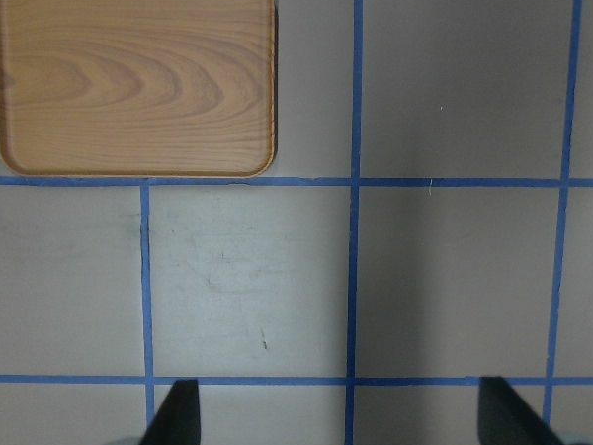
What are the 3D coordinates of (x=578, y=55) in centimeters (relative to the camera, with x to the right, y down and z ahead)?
(31.6, -18.7, 50.6)

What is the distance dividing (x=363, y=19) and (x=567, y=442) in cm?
56.3

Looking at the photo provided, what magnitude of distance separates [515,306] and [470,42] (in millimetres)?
308

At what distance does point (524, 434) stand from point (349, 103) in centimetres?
44.0

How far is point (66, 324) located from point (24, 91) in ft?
0.89

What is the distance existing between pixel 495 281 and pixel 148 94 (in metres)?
0.45

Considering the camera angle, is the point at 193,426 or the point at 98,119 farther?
the point at 98,119

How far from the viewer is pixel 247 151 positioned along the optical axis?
51.9cm

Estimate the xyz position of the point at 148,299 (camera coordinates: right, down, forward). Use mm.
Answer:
(-174, 90, 540)

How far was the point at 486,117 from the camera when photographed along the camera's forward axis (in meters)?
0.51

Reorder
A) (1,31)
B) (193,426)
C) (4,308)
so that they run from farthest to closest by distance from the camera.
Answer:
(4,308)
(1,31)
(193,426)

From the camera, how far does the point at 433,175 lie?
522mm

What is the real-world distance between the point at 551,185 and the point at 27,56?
60.9cm

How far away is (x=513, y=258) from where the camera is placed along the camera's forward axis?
53.2 centimetres

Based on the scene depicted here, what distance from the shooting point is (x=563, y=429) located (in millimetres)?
555

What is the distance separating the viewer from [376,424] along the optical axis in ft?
1.82

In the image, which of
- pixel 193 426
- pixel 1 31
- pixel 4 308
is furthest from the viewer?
pixel 4 308

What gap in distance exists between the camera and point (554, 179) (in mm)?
521

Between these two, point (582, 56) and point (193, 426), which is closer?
point (193, 426)

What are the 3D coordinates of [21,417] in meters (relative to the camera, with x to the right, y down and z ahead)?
(-0.335, 0.238, 0.557)

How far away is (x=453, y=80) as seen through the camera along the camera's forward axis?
0.51 meters

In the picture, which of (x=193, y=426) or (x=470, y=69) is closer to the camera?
(x=193, y=426)

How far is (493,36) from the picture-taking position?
0.50 m
